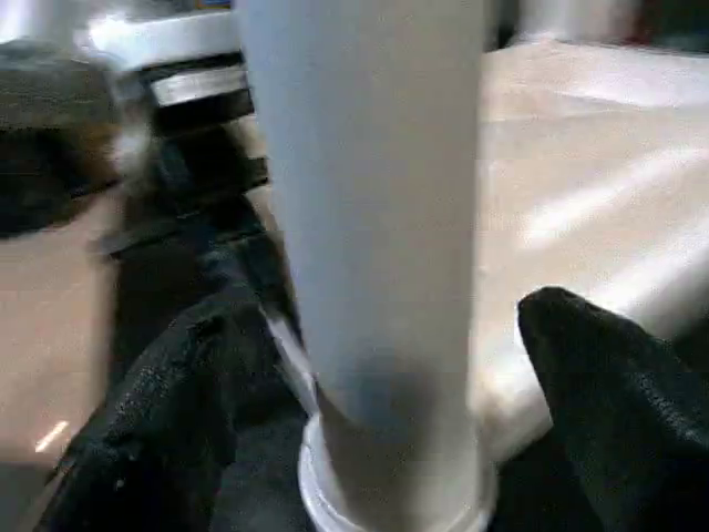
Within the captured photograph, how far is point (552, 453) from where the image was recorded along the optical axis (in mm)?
166

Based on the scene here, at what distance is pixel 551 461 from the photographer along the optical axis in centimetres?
16.3

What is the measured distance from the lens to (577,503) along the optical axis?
0.151 meters

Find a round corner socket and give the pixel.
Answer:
[393,488]

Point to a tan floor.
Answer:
(55, 345)

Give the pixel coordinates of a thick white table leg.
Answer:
(372,222)
